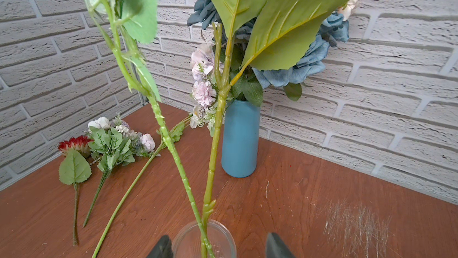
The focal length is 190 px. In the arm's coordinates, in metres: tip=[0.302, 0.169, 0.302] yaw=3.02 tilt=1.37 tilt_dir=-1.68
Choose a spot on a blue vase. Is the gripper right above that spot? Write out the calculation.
Blue vase: at (241, 121)
Where the gripper would land: below the image
Offset right in the image ≈ 0.047 m
Offset up in the image ≈ 0.295 m
Image right, in the arm's axes = (cos(yaw), sin(yaw)) = (cos(3.02), sin(3.02)) = (-0.993, 0.121)
Image up, in the arm's axes = (-sin(yaw), cos(yaw)) = (-0.121, -0.993)
Move = offset right × image right + offset up × image up = 0.047 × (-0.993, 0.121) + 0.295 × (-0.121, -0.993) = (-0.082, -0.287) m
New position = tip + move = (0.302, 0.169) + (-0.082, -0.287) = (0.220, -0.118) m
Distance to move = √((-0.082)² + (-0.287)²) = 0.298 m
Lined up (within 0.02 m)? 0.298 ≥ 0.02, so no
